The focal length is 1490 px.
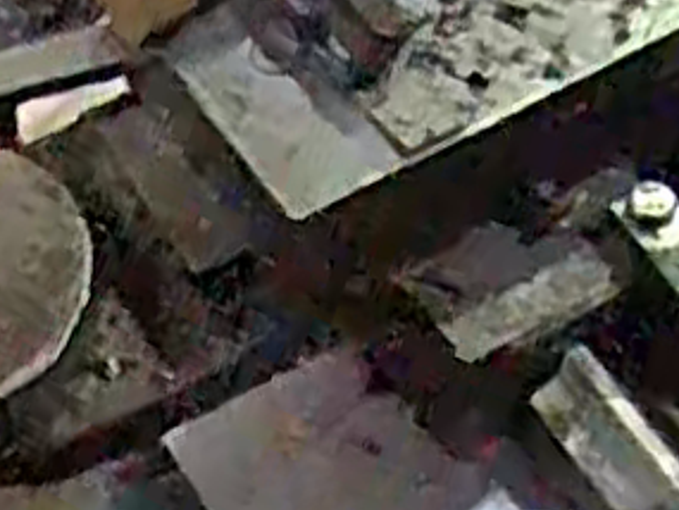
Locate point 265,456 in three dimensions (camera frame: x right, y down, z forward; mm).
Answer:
(-28, 75, 557)

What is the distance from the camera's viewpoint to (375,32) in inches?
17.52

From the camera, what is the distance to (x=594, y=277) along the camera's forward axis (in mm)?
452

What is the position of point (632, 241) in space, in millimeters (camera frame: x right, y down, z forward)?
(90, -4, 457)

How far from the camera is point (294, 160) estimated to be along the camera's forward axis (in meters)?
0.421

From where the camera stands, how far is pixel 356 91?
17.13 inches

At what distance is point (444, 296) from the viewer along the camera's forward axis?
0.454 meters

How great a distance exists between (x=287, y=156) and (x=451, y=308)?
0.243ft

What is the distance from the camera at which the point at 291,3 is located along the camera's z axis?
0.442m

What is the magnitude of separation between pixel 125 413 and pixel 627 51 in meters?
0.185

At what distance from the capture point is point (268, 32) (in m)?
0.441

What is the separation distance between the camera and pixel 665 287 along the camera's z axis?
1.478ft

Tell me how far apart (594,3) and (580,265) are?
0.080 meters

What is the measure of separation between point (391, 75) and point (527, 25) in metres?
0.049

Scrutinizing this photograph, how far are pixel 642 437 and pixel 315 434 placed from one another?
0.482ft

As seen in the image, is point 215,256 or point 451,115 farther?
point 215,256

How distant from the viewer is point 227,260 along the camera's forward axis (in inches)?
18.98

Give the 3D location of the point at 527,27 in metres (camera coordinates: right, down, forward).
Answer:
(0.057, -0.069, 0.455)

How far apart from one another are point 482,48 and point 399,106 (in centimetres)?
3.6
